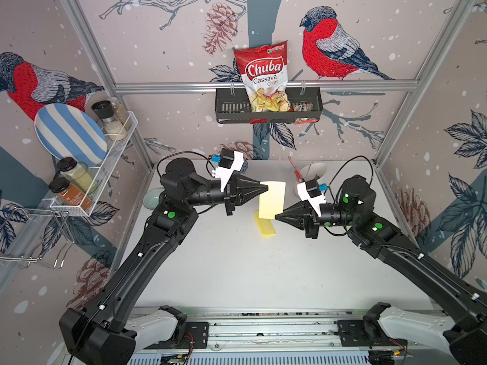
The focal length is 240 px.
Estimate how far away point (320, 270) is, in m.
0.88
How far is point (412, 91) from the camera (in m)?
0.96
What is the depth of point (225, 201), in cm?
51.9
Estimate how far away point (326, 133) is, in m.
1.18
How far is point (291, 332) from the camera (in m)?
0.77
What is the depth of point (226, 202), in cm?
52.0
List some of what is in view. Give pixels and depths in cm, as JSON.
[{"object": "black cap salt shaker", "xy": [116, 132], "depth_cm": 84.7}]
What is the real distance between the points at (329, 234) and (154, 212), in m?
0.45
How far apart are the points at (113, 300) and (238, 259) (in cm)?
56.0
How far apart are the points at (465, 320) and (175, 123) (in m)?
1.12
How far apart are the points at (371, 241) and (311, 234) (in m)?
0.13
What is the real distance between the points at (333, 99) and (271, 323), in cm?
91.1
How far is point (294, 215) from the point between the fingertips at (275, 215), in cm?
5.2
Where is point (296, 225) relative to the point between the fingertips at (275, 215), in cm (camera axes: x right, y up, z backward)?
5.4, -2.3, 0.4
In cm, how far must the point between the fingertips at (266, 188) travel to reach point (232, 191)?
9.1
